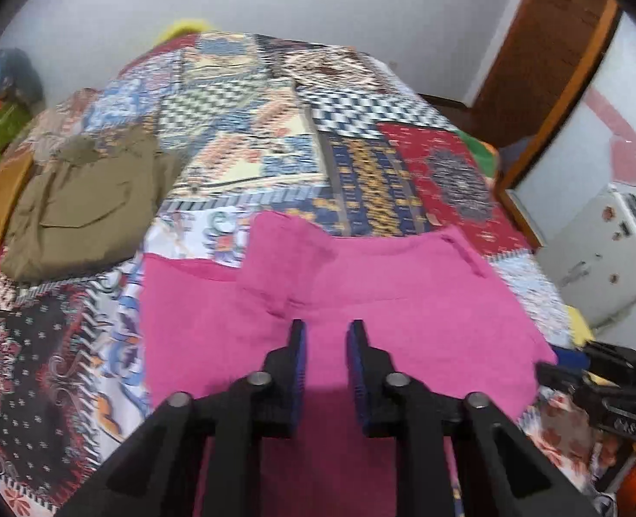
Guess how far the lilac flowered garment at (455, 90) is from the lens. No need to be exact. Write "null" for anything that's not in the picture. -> null
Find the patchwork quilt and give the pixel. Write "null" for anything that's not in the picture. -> (257, 126)
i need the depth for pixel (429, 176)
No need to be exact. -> 11 inches
